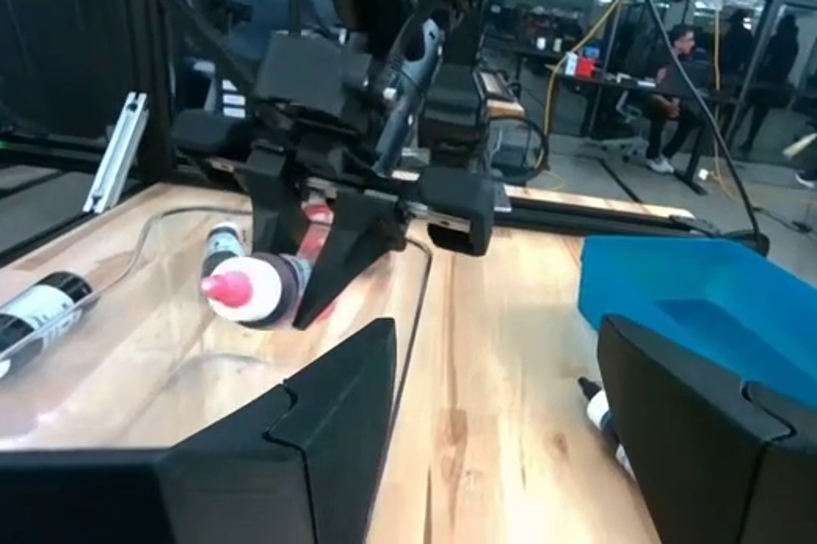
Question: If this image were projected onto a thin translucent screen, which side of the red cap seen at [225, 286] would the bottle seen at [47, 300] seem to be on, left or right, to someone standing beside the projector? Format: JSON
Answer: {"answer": "left"}

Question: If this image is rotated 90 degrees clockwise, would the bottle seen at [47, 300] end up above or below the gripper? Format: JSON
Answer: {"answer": "above"}

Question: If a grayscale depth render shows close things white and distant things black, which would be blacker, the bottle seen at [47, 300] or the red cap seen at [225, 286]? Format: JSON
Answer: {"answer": "the bottle"}

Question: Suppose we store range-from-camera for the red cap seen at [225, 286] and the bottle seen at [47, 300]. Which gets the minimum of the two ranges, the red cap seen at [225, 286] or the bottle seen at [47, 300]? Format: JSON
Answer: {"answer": "the red cap"}

